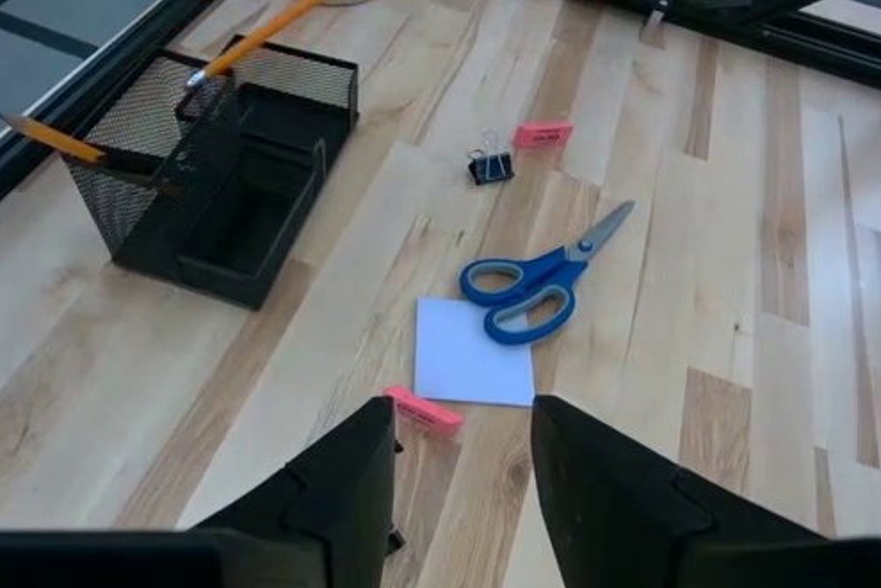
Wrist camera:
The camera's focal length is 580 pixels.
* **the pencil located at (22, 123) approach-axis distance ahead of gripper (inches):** 7
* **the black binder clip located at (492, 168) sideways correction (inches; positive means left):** -2
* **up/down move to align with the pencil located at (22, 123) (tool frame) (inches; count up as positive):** 2
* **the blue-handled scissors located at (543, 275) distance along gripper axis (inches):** 12
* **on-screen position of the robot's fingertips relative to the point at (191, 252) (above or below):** below
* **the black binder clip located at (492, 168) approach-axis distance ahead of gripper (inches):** 15
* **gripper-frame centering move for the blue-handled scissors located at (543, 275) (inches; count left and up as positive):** [-3, -2]
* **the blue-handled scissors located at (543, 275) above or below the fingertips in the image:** above
